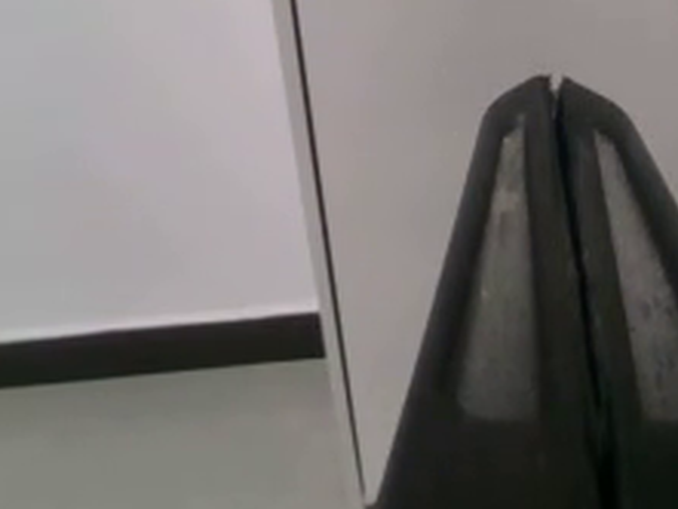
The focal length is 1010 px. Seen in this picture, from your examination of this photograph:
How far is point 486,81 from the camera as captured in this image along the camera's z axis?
0.530 metres

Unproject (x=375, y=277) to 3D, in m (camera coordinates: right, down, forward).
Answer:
(0.024, 0.013, 0.637)

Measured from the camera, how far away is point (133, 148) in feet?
3.017

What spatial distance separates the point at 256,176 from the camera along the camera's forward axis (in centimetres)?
94.5

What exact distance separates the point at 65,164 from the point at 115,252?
0.383ft

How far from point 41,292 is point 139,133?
23.2 cm

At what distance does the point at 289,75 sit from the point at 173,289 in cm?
56.9

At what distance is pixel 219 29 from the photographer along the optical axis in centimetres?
82.8

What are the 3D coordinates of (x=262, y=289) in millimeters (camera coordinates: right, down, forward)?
(-75, 34, 1057)

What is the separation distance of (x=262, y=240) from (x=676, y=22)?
0.570 meters

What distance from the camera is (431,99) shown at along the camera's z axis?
536 millimetres

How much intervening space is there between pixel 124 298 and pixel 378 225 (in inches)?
20.33

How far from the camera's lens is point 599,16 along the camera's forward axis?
502mm

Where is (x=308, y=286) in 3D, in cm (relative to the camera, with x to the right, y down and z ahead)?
(-2.9, 3.1, 106.1)

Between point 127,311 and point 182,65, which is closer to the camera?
point 182,65

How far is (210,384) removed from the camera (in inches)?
44.05

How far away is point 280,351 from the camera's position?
1.112 meters

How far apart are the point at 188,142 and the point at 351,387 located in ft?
1.027

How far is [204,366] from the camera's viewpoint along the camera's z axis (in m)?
1.123
